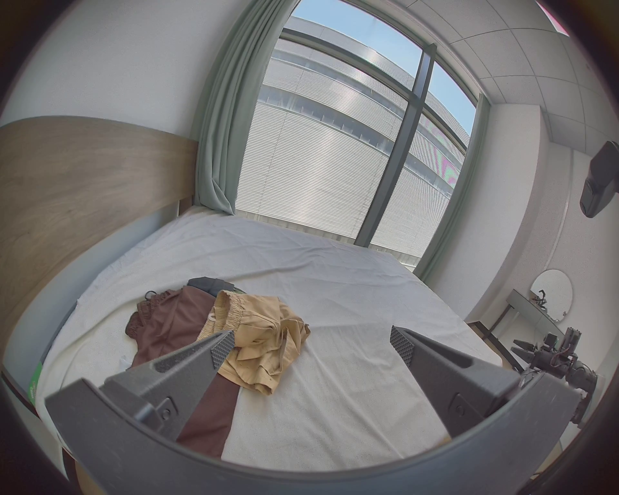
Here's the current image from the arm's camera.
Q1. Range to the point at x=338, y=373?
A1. roughly 39.4 centimeters

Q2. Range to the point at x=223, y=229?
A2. roughly 93.7 centimeters

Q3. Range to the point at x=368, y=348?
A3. roughly 50.2 centimeters

